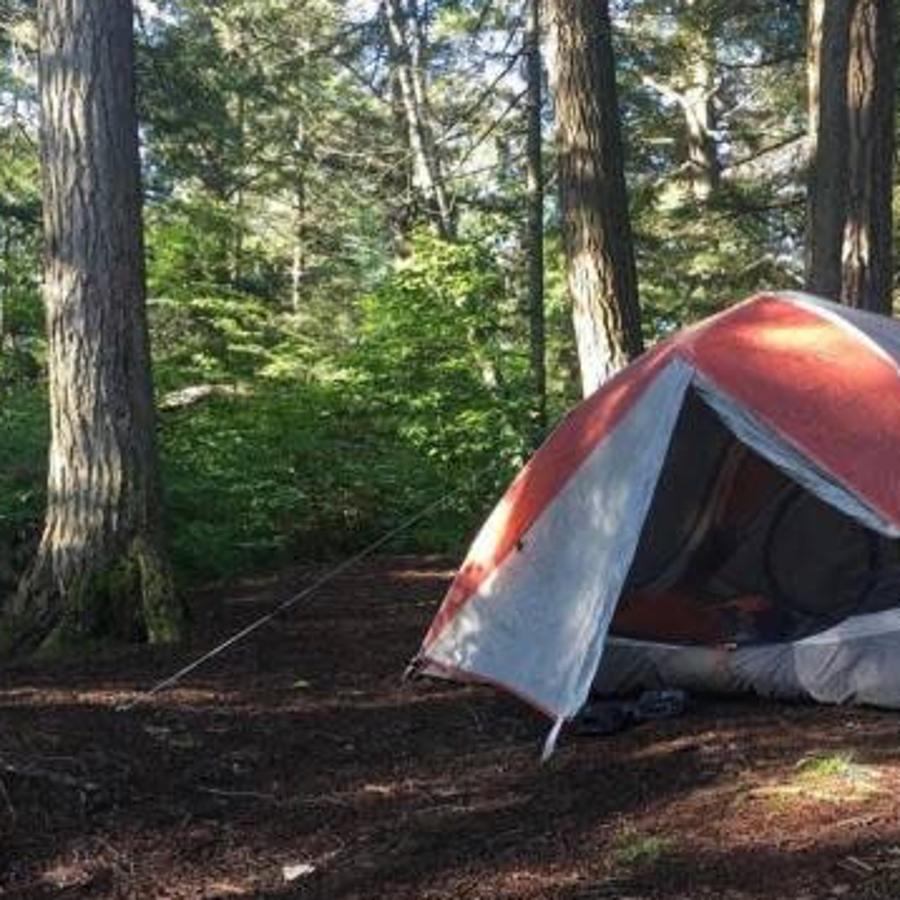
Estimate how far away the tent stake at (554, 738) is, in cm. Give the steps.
Opposite edges: (559, 718), (544, 763)
Physical size ≈ 18.3 cm
Size in pixels = sqrt((559 - 544)^2 + (763 - 718)^2) = 47 px
Focal length ≈ 1190 px
Depth = focal length * physical size / size in pixels = 1190 * 18.3 / 47 = 463.3 cm
